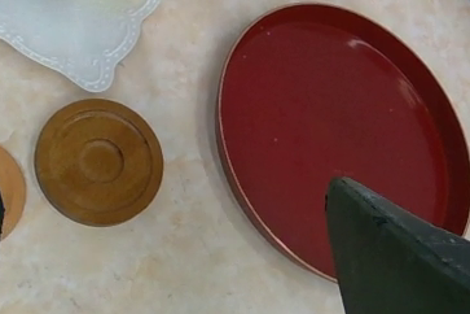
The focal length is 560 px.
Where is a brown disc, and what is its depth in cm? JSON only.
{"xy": [99, 151], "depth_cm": 47.6}
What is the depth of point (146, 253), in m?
0.46
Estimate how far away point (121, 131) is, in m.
0.49
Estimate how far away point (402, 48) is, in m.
0.64
